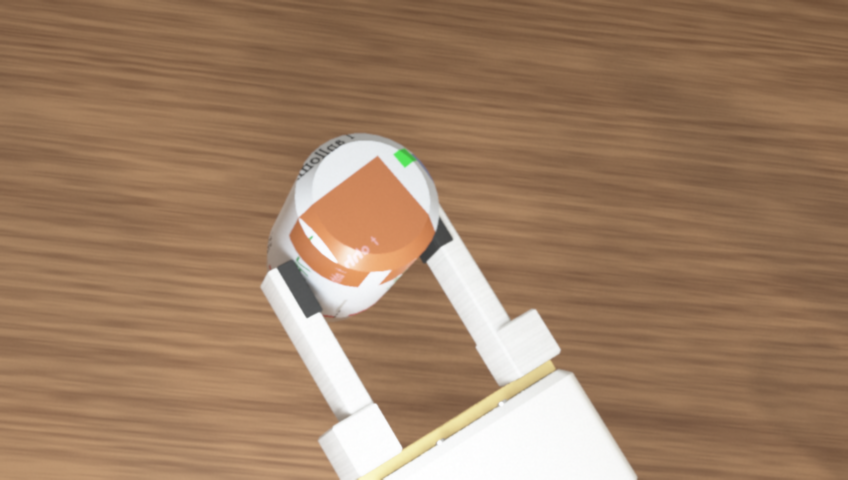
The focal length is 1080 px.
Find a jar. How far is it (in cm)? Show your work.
Pixel: (355, 221)
Edges: (305, 277), (409, 151)
Apparent size = sqrt((409 - 305)**2 + (277 - 151)**2) = 163 px
Real size ~ 7.1 cm
Depth = focal length * real size / apparent size = 1080 * 7.1 / 163 = 47.0 cm
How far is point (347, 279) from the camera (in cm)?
45.5
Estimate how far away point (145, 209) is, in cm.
71.5
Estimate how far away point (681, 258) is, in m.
0.757
